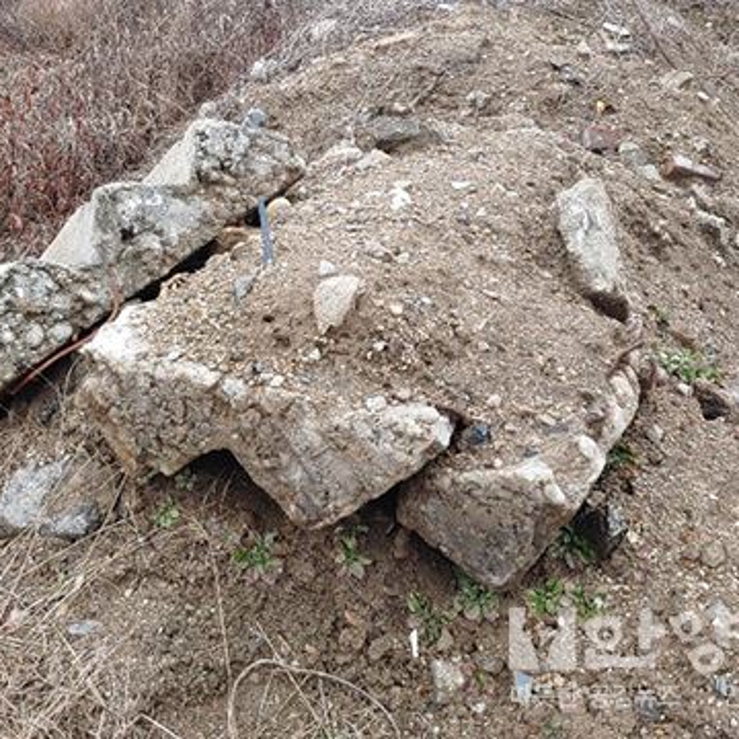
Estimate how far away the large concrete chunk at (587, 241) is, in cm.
259.4
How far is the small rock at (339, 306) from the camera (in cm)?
207.6
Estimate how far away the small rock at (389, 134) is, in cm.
329.7
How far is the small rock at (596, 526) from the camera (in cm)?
202.9
